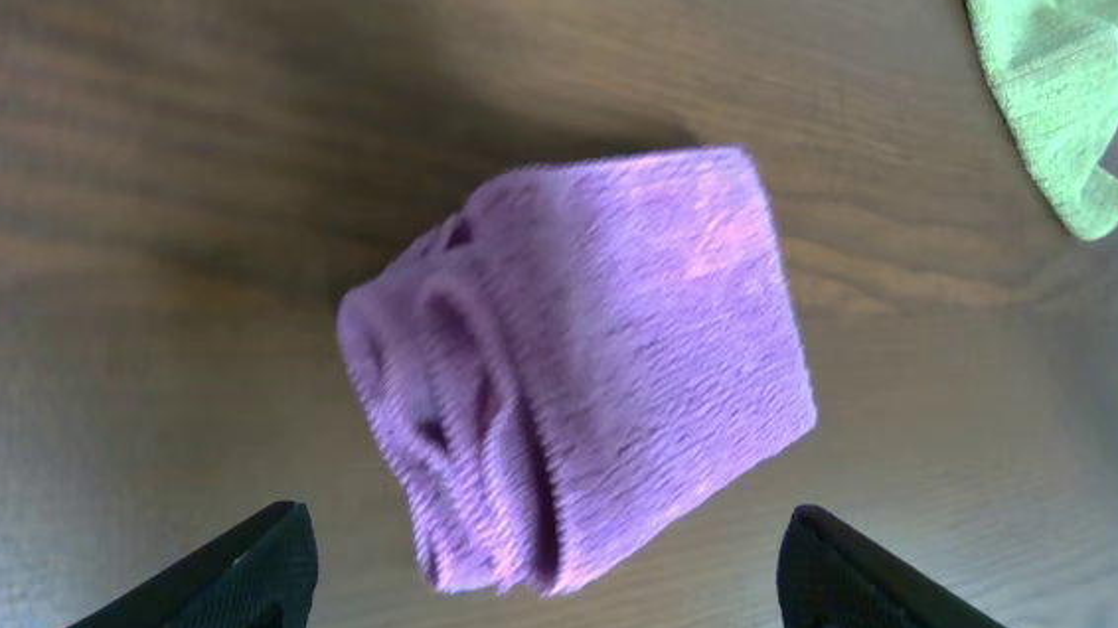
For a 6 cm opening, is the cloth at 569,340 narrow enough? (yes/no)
No
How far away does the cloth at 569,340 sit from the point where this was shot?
5.9 in
